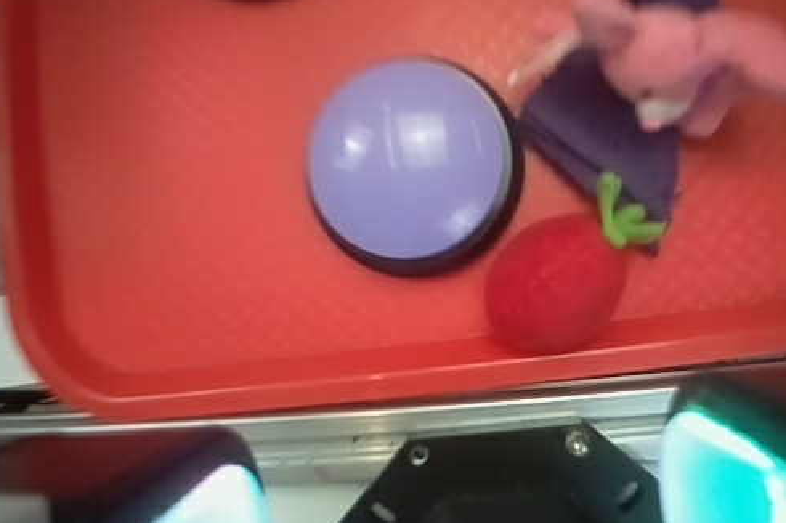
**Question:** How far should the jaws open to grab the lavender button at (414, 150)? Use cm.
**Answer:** ~7.7 cm

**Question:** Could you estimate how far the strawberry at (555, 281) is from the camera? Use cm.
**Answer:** ~17.6 cm

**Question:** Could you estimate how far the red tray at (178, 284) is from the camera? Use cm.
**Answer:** ~22.1 cm

